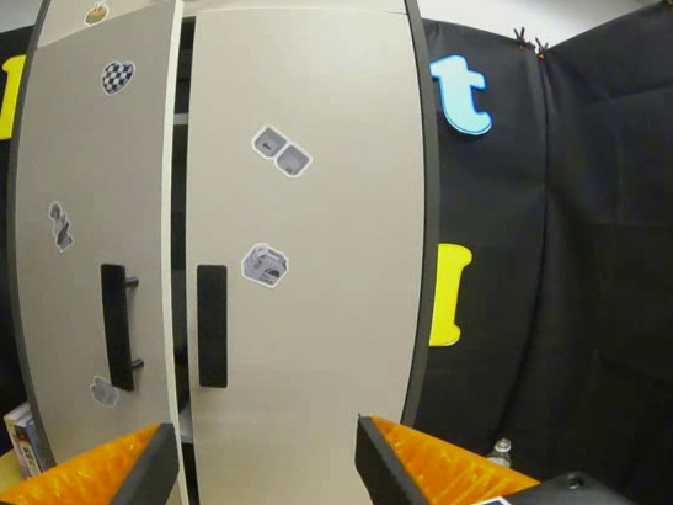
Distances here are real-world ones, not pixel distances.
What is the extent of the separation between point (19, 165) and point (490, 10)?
164.1 centimetres

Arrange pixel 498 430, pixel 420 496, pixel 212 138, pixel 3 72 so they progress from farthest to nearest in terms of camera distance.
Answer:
pixel 498 430 > pixel 3 72 > pixel 212 138 > pixel 420 496

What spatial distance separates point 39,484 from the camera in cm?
6.9

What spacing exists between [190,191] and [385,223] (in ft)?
0.686

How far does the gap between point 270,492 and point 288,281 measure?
329 mm

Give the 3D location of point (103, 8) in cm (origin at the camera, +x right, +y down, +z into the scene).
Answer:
(-29.7, -39.3, 37.3)

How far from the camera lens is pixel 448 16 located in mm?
1151

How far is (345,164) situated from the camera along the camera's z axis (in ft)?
1.324

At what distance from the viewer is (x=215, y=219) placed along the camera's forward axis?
39.0 cm

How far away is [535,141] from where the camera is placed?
115.4 cm

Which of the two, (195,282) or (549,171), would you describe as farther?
(549,171)

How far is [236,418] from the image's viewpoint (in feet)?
1.350

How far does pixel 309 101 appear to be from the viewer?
0.394 m

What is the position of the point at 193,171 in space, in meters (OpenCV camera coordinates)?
(-0.146, -0.097, 0.382)

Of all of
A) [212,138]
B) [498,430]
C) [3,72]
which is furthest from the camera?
[498,430]

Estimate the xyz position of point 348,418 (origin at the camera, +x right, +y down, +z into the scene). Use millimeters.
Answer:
(23, 220, 429)

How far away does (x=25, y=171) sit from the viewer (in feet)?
1.188

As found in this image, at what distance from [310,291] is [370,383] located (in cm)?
14.2

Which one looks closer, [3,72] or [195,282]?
[195,282]

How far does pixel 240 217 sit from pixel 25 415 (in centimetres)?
56.9

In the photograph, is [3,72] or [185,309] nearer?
[185,309]

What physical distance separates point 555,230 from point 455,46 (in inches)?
29.40

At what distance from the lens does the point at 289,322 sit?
16.08 inches
